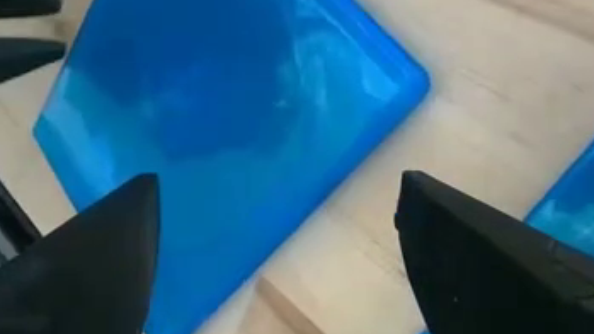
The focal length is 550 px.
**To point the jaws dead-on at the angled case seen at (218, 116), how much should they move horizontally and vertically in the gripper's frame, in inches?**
It's 0.5 in left and 1.0 in down in the gripper's frame.

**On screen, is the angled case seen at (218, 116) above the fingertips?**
Yes.

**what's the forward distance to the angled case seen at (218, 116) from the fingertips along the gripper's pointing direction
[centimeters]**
Around 10.1 cm to go.

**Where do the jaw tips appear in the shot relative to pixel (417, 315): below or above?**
The jaw tips appear above pixel (417, 315) in the shot.

